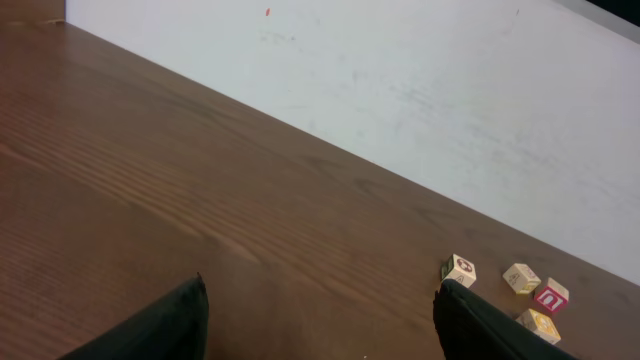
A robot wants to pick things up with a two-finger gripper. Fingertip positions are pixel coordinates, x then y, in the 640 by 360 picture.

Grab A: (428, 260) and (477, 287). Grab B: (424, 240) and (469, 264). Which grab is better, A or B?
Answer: A

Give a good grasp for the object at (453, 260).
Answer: [[435, 268], [471, 287]]

